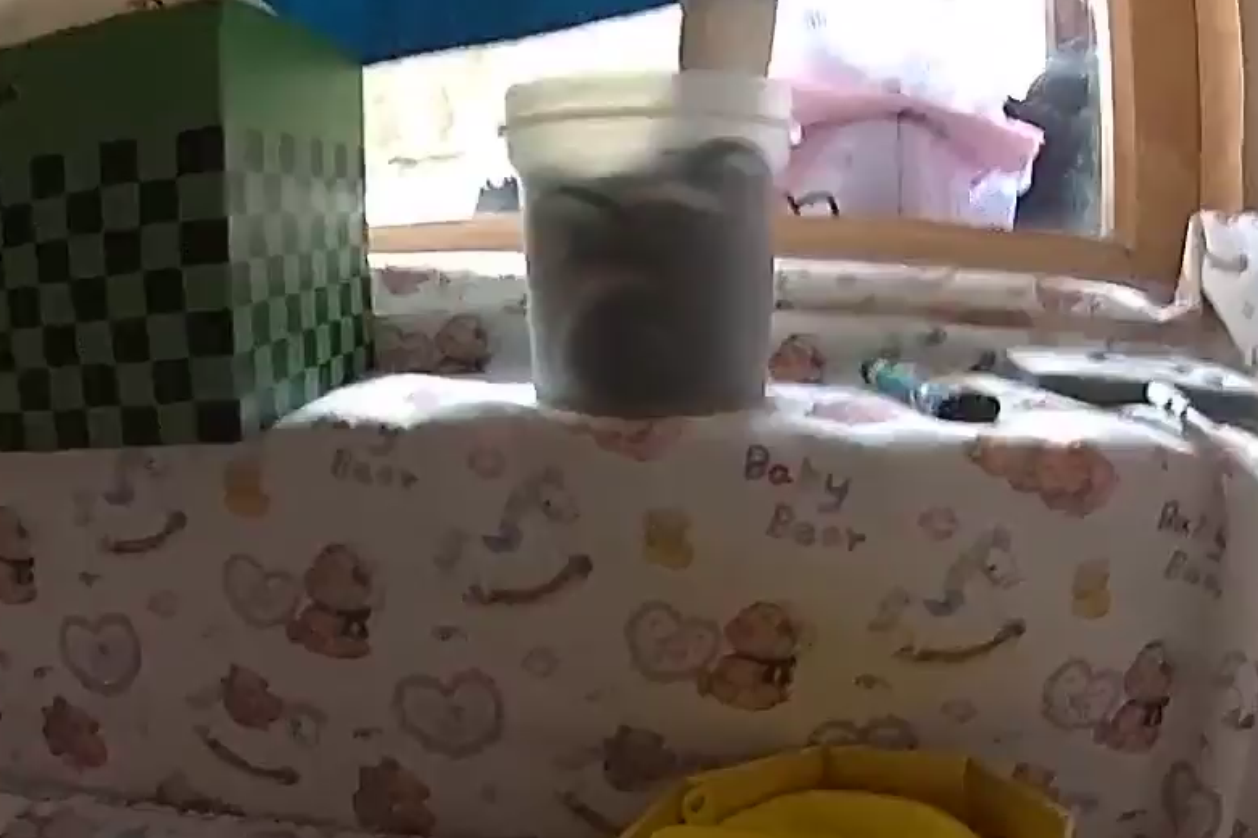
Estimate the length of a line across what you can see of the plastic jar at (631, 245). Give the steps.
Actual size ≈ 7.5 cm
Opposite edges: (525, 245), (770, 245)
Size in the image = 770 − 525 = 245 px
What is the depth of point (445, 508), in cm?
28.9
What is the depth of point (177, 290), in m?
0.25
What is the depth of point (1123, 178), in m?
0.38
